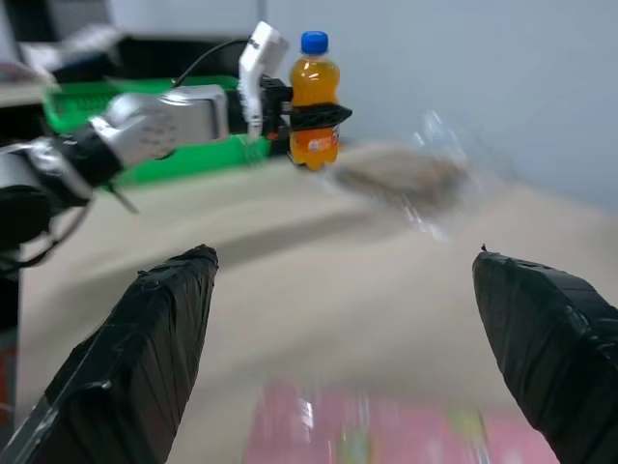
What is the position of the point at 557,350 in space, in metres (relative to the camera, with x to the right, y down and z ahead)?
(0.044, 0.021, 0.066)

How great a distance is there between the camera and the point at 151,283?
0.072 meters

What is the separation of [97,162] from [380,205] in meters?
0.399

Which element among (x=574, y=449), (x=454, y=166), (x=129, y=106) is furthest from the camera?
(x=454, y=166)

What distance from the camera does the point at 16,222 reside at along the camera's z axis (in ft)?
1.007

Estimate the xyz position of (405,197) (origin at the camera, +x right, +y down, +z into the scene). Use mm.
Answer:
(150, -51, 573)

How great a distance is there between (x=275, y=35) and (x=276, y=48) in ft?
0.044

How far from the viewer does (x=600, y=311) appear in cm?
6.4

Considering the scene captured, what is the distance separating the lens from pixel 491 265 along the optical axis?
91mm

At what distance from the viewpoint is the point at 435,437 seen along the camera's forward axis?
0.701 ft

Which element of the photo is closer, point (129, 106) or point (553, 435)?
point (553, 435)

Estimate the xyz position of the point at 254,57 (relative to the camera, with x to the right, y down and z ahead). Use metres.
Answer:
(-0.054, -0.182, 0.394)

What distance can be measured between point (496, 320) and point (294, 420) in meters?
0.175

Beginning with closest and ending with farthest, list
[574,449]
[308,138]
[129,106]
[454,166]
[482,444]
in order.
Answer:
[574,449], [482,444], [129,106], [308,138], [454,166]

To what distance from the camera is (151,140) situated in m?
0.363

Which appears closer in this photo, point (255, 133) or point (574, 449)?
point (574, 449)

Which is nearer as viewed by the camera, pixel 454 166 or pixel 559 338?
pixel 559 338

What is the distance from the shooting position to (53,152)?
0.327 meters

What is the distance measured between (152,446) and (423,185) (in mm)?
578

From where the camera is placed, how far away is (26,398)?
29.4 centimetres

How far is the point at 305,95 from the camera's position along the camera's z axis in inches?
16.86

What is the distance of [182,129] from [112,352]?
354mm
